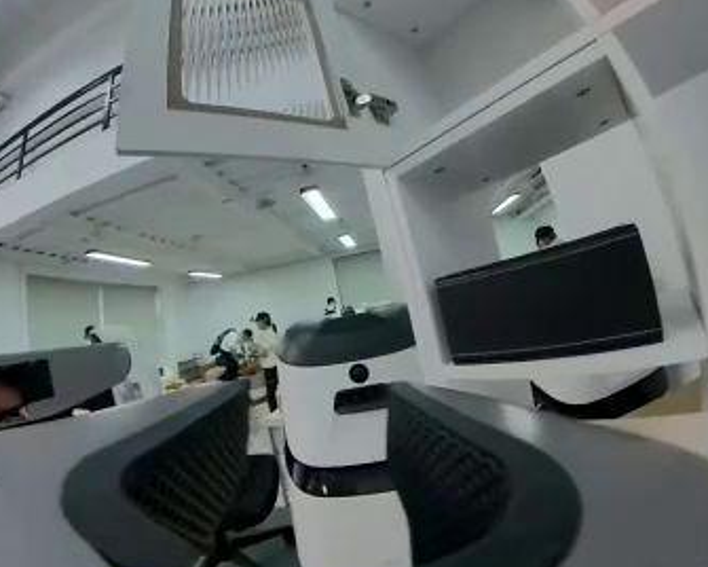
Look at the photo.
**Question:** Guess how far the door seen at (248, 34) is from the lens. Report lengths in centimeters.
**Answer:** Somewhere near 30.1 centimeters.

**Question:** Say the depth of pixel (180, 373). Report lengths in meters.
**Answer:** Maybe 6.047 meters.

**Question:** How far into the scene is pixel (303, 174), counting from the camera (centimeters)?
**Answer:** Pixel (303, 174) sits about 314.8 centimeters away.

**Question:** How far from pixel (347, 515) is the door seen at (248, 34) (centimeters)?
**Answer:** Roughly 108.9 centimeters.

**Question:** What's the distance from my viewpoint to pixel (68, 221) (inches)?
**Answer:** Maybe 108.6 inches.

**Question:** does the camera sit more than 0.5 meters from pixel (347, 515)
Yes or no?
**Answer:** yes

